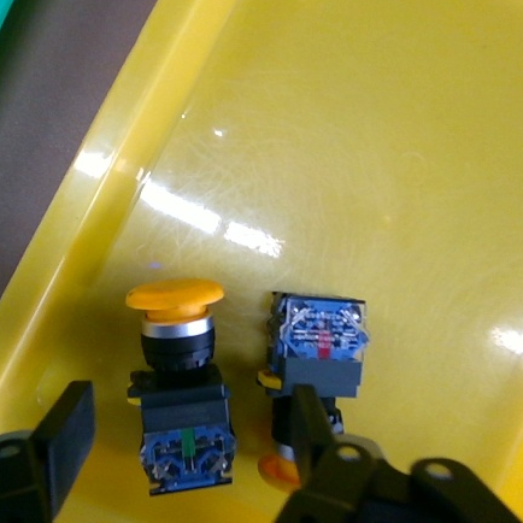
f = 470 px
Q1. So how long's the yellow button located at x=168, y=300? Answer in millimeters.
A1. 35

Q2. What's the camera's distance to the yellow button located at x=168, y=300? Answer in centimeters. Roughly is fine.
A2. 18

